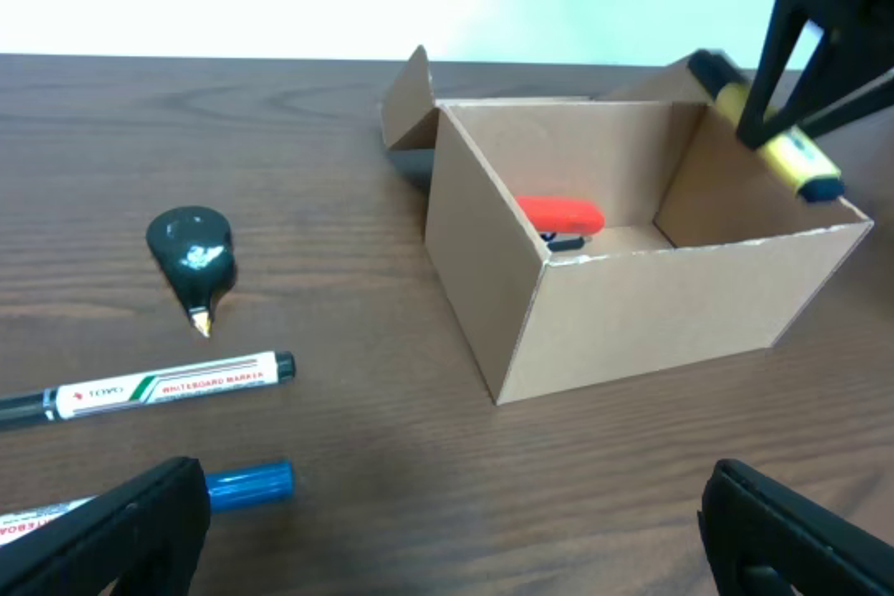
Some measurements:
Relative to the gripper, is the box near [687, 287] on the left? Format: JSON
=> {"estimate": false}
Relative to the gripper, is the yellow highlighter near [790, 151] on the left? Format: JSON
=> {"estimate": false}
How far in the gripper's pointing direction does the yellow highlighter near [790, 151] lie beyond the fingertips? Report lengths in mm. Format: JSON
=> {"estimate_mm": 211}
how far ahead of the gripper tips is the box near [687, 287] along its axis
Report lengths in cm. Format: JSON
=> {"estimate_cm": 15.8}
